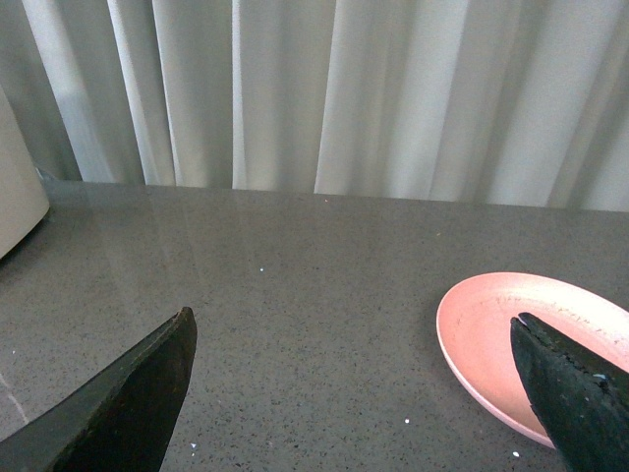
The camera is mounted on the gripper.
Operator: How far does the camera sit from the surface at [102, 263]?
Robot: 21.6 in from the camera.
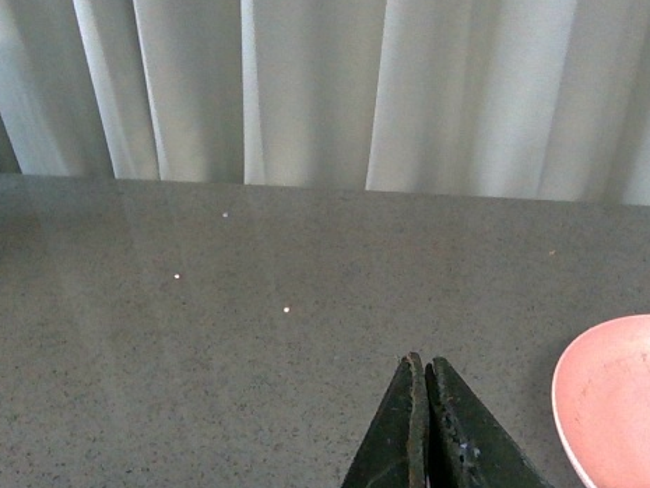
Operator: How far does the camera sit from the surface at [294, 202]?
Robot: 27.2 in from the camera.
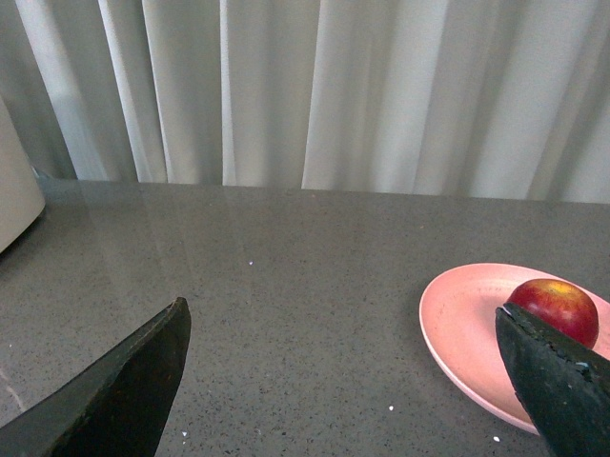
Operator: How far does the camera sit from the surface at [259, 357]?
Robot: 15.4 in from the camera.
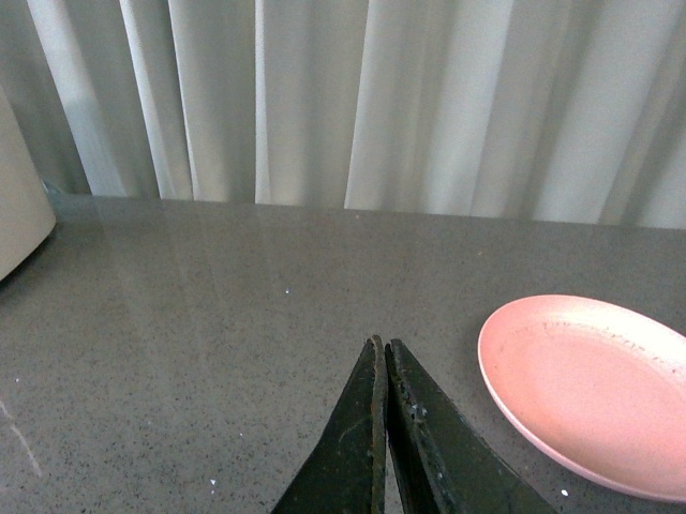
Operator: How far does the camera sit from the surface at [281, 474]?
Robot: 12.8 in from the camera.
